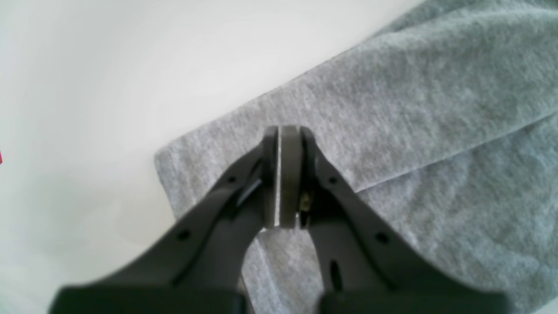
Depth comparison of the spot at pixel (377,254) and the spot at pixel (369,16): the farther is the spot at pixel (369,16).
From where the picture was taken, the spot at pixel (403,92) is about 14 cm away.
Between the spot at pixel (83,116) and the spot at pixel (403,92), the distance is 28 cm.
